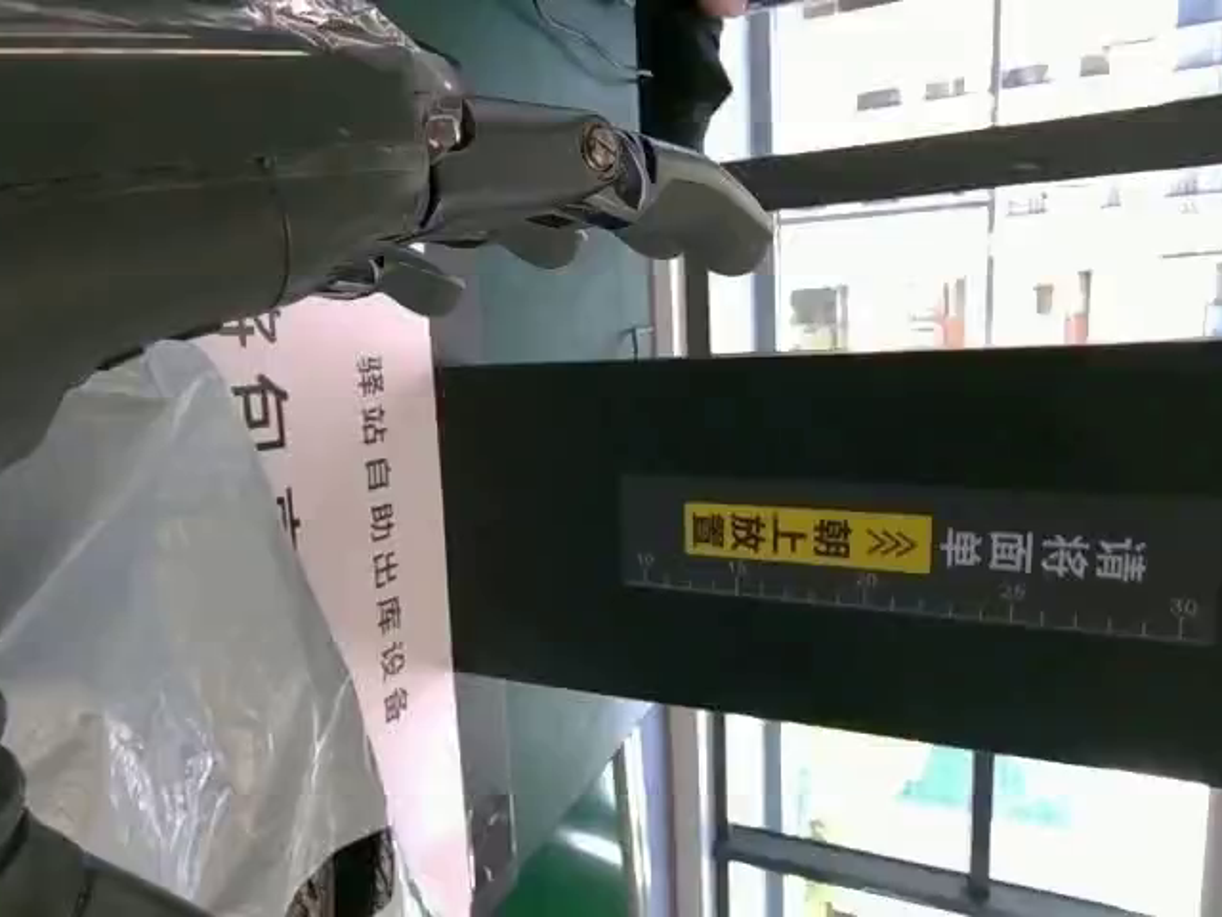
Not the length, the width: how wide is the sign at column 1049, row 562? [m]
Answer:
0.045 meters
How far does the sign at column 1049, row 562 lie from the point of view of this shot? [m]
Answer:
0.264 meters
